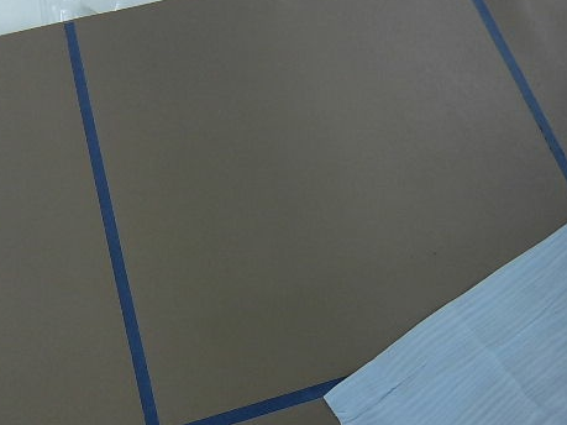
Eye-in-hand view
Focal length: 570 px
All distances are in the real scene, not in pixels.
As the crow flies, pixel (x=124, y=78) to pixel (x=205, y=370) is 28.2 cm.
Relative to the camera, pixel (x=137, y=30) sits at a depth of 56.1 cm.
From pixel (x=306, y=237) to pixel (x=537, y=72) it is 28.2 cm.
Along the camera's viewing axis, pixel (x=124, y=78) is 53.9 cm out.
In the real scene, pixel (x=137, y=30) and pixel (x=182, y=171) are separated by 16.0 cm, point to point.
Of the pair pixel (x=85, y=35) and pixel (x=205, y=370), the one farther out is pixel (x=85, y=35).
The distance from the camera to pixel (x=306, y=237) is 48.8 cm.
